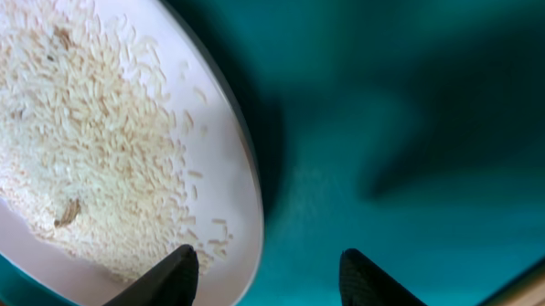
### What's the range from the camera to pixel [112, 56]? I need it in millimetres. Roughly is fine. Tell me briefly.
It's about 102 mm away.

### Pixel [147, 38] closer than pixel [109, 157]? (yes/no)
yes

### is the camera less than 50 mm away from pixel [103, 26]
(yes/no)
no

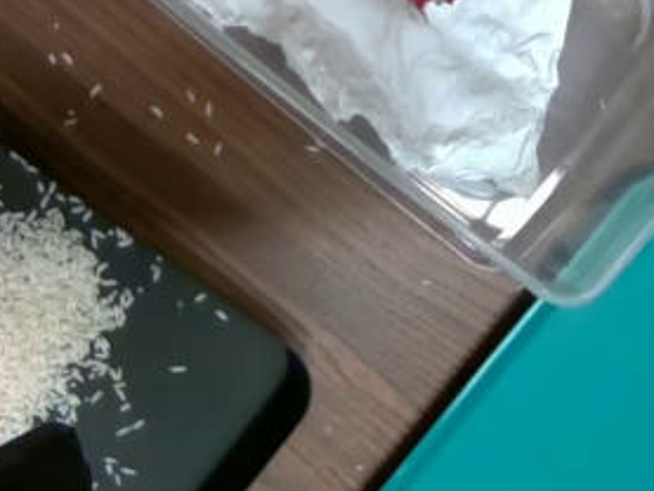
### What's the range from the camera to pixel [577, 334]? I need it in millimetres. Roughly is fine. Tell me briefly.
It's about 399 mm away.

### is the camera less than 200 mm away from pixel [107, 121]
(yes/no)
no

